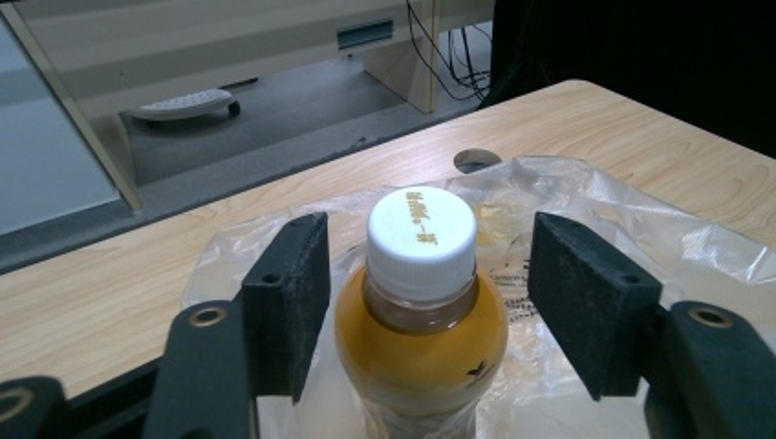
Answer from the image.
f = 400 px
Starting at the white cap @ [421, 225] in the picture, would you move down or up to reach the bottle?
down
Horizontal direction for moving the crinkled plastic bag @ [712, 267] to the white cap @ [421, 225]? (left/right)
left
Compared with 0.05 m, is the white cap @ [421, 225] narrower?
yes
